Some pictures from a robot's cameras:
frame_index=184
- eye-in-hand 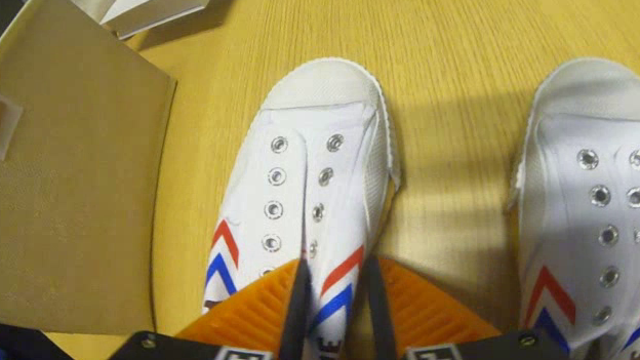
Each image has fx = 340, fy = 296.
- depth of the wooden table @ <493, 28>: 17.8 centimeters
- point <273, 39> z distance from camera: 25.9 centimeters
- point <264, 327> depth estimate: 9.9 centimeters
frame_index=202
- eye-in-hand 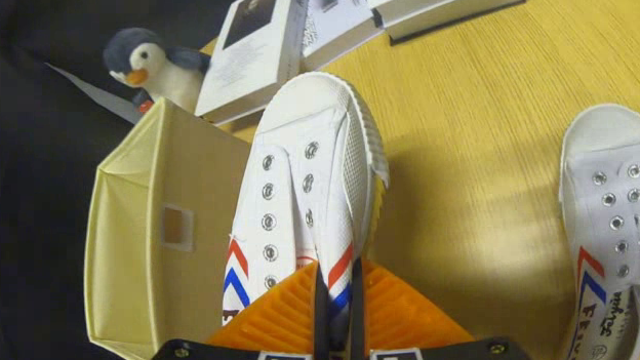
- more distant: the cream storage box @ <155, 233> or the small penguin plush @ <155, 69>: the small penguin plush
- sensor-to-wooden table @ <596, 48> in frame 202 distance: 20.0 centimeters
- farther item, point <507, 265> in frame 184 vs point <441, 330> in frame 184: point <507, 265> in frame 184
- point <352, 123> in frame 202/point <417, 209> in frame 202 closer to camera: point <352, 123> in frame 202
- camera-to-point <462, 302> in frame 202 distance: 22.9 centimeters
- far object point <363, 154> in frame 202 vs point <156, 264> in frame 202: point <156, 264> in frame 202
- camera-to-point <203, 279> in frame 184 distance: 21.3 centimeters
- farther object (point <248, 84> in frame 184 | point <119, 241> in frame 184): point <248, 84> in frame 184
